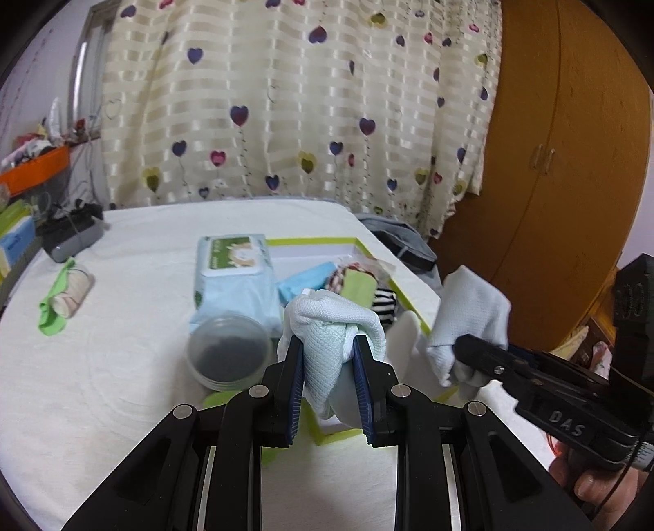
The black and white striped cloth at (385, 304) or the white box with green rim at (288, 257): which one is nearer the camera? The black and white striped cloth
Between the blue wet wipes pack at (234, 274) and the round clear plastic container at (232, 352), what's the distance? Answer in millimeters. 82 millimeters
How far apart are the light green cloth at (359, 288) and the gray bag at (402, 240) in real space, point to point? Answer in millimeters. 606 millimeters
